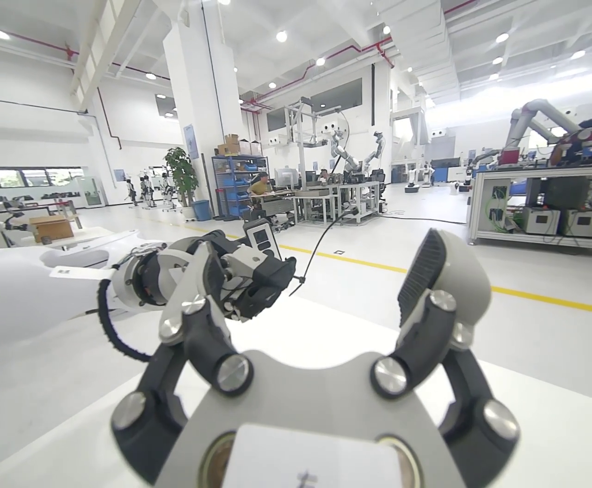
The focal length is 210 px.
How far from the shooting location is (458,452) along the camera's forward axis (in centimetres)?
5.1

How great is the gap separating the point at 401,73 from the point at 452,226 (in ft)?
16.72

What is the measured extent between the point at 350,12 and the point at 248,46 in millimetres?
2508

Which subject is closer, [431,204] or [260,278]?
[260,278]

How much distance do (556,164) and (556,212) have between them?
0.64m

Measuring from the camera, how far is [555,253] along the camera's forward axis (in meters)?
2.25

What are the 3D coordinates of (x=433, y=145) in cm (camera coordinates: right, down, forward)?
(359.7, -249.3, 620.0)

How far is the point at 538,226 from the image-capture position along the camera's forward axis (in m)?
2.31

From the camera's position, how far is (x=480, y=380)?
63 millimetres

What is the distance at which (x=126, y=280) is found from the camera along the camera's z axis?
8.05 inches

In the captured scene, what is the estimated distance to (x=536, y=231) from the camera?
7.618 ft

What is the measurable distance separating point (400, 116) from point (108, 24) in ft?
22.48

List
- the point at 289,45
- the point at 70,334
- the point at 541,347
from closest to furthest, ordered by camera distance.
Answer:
the point at 541,347 → the point at 70,334 → the point at 289,45

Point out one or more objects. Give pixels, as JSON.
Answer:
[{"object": "zip tie", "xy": [301, 280]}]

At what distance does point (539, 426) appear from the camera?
28.6 cm

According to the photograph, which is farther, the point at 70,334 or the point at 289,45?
the point at 289,45

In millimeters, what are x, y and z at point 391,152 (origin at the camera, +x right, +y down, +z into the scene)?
(2381, -2308, 6262)

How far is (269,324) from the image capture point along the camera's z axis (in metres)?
0.53
